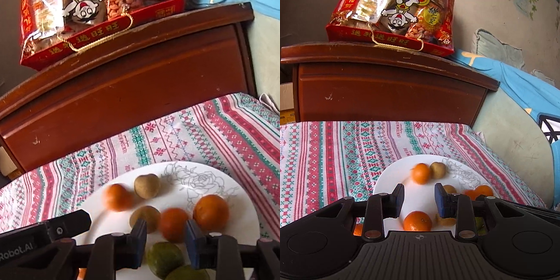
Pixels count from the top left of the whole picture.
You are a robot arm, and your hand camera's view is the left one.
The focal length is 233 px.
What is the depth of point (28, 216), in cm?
31.4
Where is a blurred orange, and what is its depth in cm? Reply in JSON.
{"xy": [117, 198], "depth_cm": 24.0}
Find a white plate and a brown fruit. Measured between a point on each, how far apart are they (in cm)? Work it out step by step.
White plate: at (232, 184), depth ~ 22.3 cm
Brown fruit: at (147, 186), depth ~ 24.8 cm
Difference in the image plane ~ 8.6 cm
Depth difference = 24.8 - 22.3 = 2.5 cm
Straight-line distance = sqrt(difference in the image plane**2 + depth difference**2) = sqrt(8.6**2 + 2.5**2) = 9.0 cm
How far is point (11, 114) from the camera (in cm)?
31.3
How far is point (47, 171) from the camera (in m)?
0.357
